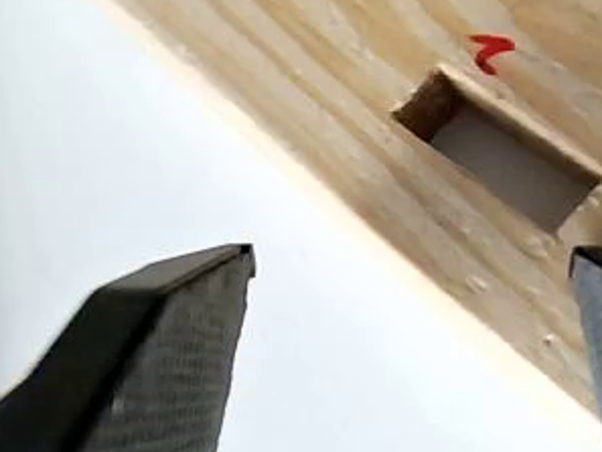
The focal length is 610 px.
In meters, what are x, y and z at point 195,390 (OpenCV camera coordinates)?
(-0.013, 0.021, 0.082)

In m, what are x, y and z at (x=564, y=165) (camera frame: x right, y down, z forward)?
(0.048, -0.011, 0.106)

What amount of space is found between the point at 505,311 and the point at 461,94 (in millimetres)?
46

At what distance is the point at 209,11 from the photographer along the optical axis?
0.143 metres

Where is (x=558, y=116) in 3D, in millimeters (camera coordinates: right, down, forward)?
(46, -20, 104)

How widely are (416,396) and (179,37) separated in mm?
93

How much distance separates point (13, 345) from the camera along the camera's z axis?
0.555 feet

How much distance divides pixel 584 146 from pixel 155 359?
0.077 m

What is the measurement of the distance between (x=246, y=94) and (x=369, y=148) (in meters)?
0.031

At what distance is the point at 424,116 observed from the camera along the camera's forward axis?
122 millimetres

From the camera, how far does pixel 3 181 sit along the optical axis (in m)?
0.191

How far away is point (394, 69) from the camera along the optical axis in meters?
0.120

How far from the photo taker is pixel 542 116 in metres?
0.105

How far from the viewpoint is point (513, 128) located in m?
0.112

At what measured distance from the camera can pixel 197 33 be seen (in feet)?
0.467

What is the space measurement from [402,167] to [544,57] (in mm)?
33

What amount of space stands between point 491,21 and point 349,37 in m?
0.029

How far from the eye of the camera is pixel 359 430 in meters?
0.122
